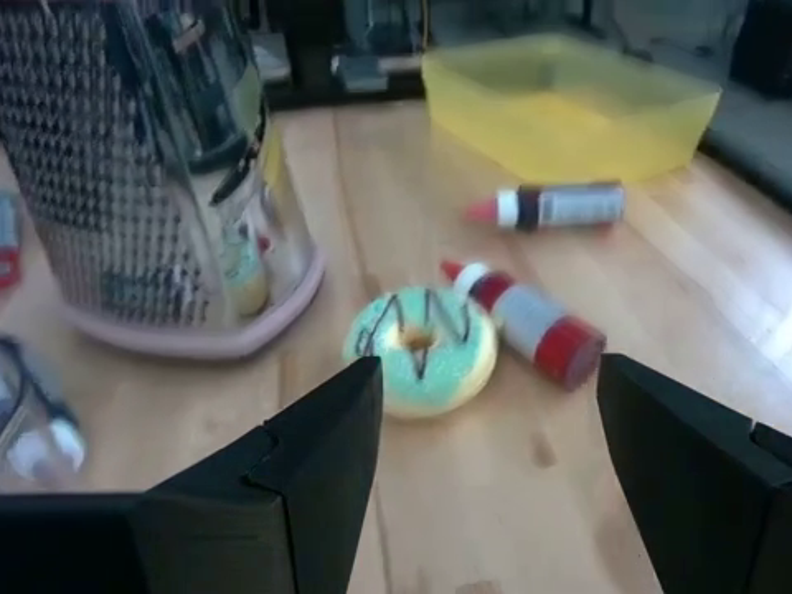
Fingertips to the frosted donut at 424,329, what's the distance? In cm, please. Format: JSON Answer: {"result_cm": 18.8}
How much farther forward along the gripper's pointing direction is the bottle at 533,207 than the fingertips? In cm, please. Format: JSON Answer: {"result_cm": 30.6}
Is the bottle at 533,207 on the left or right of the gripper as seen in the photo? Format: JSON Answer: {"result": "right"}
